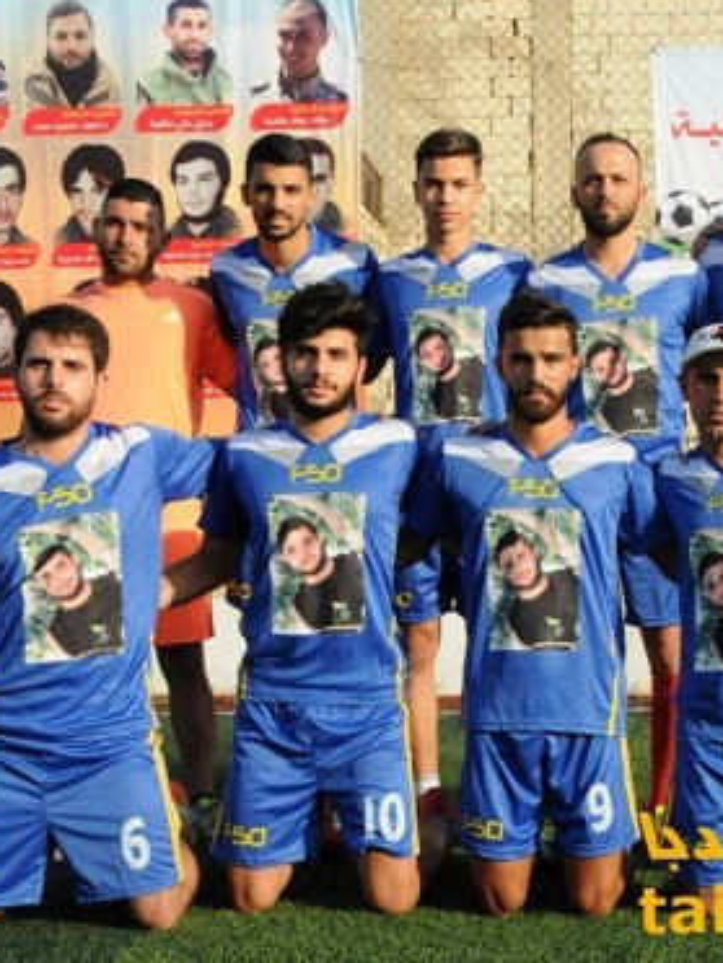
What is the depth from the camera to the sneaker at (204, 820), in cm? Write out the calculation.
Edge pixels: (201, 792), (206, 848)
Actual size across the line of sight: about 17.6 cm
Size in the image = sqrt((206 - 201)^2 + (848 - 792)^2) = 56 px
Focal length: about 1550 px
Distance from the camera = focal length * actual size / size in the image = 1550 * 17.6 / 56 = 487.1 cm
